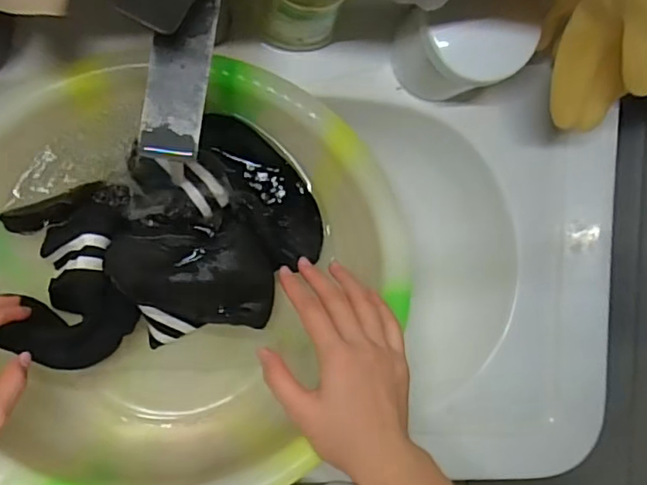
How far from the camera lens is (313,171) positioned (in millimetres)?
548

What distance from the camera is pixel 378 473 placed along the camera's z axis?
0.374m

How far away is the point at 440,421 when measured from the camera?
57.4cm

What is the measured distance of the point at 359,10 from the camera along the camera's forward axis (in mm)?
523

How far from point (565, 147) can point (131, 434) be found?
1.605 ft

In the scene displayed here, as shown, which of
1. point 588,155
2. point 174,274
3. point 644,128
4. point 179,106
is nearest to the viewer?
point 179,106

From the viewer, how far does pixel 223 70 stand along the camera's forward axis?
508mm

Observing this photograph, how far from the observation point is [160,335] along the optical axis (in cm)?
53.2

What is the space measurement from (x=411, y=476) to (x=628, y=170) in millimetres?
742

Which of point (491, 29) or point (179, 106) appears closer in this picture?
point (179, 106)

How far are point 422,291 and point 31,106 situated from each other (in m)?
0.413

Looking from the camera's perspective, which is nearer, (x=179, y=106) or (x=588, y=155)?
(x=179, y=106)

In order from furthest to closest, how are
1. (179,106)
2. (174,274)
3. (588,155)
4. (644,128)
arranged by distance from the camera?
(644,128)
(588,155)
(174,274)
(179,106)

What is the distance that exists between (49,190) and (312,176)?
240mm

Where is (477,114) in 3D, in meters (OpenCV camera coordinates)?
(0.147, -0.122, 0.568)

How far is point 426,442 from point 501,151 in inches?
11.69

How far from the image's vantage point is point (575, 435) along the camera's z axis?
22.56 inches

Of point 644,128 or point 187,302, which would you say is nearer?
point 187,302

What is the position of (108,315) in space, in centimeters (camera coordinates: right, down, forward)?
(-18.2, 6.2, 47.6)

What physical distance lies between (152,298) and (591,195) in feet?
1.406

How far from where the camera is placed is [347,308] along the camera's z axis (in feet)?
1.381

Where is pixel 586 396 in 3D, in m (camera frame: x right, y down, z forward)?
(0.258, 0.152, 0.575)

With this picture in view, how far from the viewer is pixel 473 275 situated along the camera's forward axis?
0.600 m
